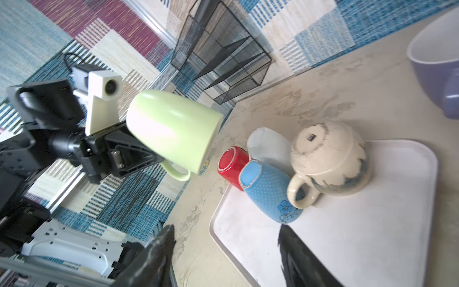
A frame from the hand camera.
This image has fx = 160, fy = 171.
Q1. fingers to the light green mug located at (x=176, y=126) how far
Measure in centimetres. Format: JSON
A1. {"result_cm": 12.5}

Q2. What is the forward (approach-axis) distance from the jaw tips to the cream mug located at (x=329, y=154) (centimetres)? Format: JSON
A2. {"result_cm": 12.1}

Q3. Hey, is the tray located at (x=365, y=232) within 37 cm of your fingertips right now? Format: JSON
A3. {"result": true}

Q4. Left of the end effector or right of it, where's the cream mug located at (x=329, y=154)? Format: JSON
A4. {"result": "right"}

